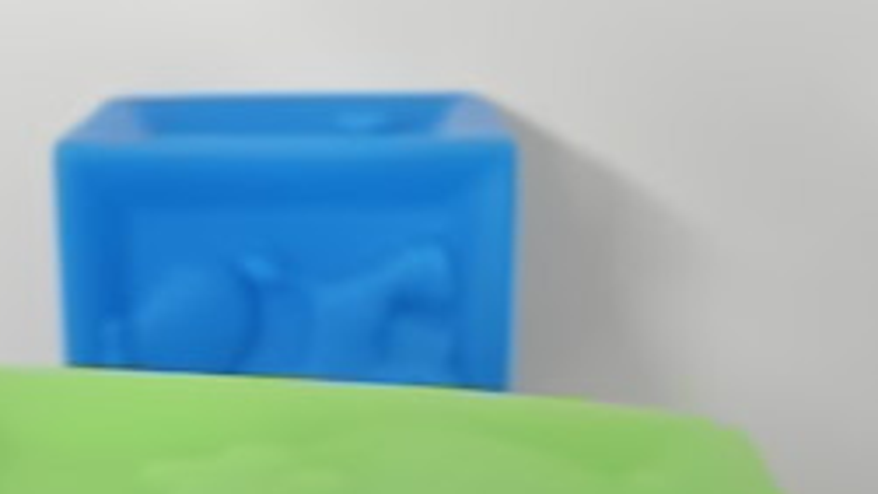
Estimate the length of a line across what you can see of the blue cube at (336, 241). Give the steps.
True size ~ 5.4 cm
Opposite edges: (61, 241), (512, 241)
Size in the image = 512 - 61 = 451 px
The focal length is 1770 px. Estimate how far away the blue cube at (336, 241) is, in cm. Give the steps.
Distance from the camera = focal length * true size / size in the image = 1770 * 5.4 / 451 = 21.2 cm
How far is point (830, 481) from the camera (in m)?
0.270
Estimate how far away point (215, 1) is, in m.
0.251
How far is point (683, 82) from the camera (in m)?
0.254
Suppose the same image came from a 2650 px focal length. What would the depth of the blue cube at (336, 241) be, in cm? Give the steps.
Distance from the camera = focal length * true size / size in the image = 2650 * 5.4 / 451 = 31.7 cm
